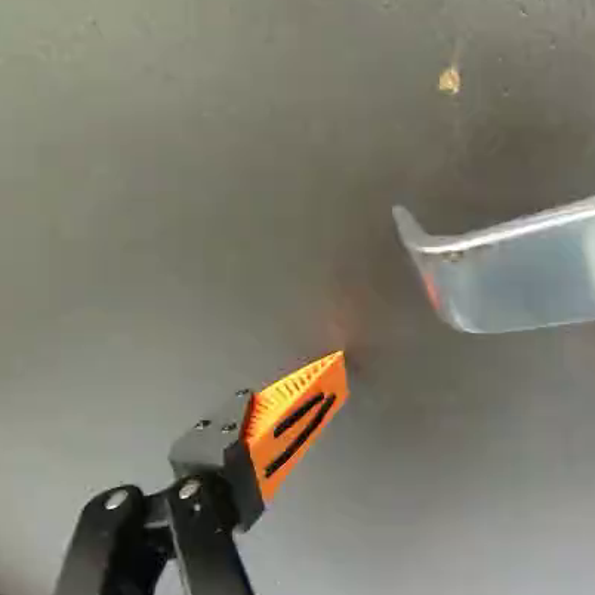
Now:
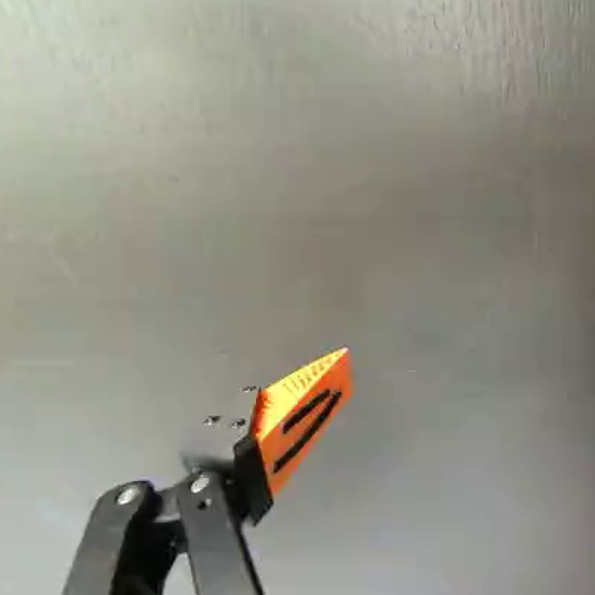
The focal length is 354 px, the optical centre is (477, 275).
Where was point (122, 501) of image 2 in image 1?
on the gripper
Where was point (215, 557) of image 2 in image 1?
on the gripper
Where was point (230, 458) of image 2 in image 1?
on the gripper
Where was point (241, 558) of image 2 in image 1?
on the gripper
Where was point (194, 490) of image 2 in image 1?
on the gripper
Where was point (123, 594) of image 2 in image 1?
on the gripper
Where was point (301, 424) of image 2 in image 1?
on the gripper
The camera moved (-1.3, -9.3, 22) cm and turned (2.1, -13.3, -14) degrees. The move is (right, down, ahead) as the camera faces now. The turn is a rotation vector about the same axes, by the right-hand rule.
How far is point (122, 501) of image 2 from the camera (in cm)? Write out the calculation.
In image 1: it moves with the camera, so can't triangulate
Depth by eye ≈ 9.5 cm
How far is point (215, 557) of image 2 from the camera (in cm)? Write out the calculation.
In image 1: it moves with the camera, so can't triangulate
Depth by eye ≈ 8.4 cm
